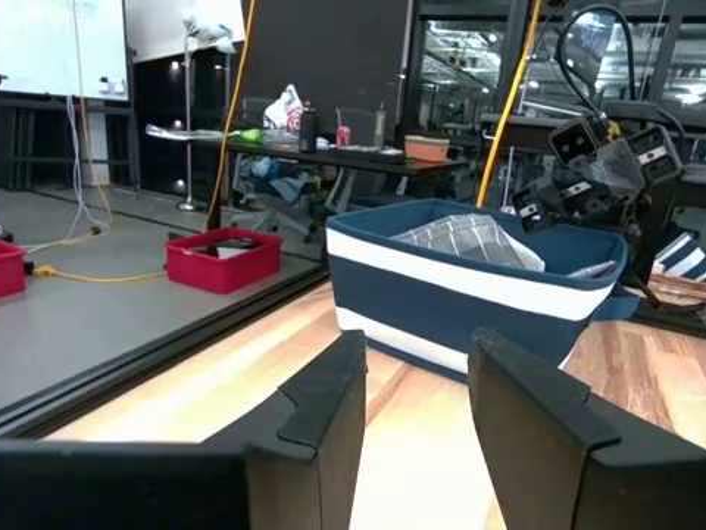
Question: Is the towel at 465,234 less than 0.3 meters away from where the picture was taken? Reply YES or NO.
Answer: NO.

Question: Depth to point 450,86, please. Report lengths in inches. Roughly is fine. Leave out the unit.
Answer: 139

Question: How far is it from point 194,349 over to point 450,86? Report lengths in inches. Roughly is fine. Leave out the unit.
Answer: 137

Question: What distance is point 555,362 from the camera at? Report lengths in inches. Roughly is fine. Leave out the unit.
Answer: 16

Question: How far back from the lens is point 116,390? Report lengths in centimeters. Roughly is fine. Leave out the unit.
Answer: 41

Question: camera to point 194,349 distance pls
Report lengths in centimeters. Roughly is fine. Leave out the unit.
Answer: 49

